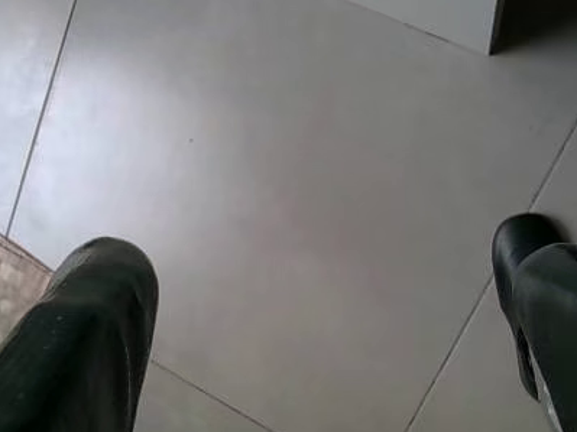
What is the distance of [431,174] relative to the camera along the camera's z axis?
2.069ft

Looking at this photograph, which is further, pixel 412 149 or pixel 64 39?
pixel 64 39

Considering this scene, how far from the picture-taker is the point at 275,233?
69.1 cm

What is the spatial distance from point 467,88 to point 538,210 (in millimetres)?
146

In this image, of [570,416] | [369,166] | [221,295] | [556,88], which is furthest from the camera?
[221,295]

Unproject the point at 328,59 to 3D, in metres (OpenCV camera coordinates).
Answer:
(0.044, -0.168, 0.643)

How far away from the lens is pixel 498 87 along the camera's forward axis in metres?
0.60

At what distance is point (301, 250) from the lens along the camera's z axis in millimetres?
685

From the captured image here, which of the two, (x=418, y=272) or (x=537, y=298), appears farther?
(x=418, y=272)

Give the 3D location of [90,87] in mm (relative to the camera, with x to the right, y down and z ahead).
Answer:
(-244, -158, 739)

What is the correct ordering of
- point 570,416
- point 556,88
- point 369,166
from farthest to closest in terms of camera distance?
point 369,166
point 556,88
point 570,416

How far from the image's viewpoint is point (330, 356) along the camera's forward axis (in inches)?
27.38

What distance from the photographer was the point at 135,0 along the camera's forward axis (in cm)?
70.4

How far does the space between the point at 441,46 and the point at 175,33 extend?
0.992 feet

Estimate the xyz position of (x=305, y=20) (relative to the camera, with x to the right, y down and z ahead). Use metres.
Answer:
(0.019, -0.210, 0.645)

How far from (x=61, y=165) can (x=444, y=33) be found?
49.6 cm

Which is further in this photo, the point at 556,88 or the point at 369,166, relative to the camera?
the point at 369,166

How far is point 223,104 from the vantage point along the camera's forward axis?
68.8 centimetres

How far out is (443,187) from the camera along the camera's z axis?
629 millimetres

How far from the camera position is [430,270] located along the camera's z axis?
64.6 cm

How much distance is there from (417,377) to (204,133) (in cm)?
37.7

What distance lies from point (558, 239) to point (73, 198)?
0.58m

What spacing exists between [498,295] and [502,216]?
8.7 centimetres
